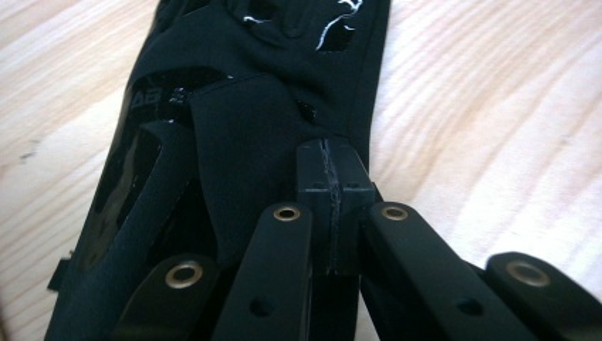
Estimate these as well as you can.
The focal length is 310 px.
The distance from the camera to the spot at pixel (313, 53) is 11 centimetres.
Going straight from the spot at pixel (480, 205) to the spot at pixel (313, 53) covers 8 centimetres.
Along the camera's viewing axis, the spot at pixel (263, 85) is 11 centimetres out.
The depth of the spot at pixel (374, 169) is 11 centimetres.
The spot at pixel (558, 138) is at a depth of 11 centimetres.
A straight line from the spot at pixel (281, 114) to the spot at pixel (548, 257) would be 10 centimetres long.
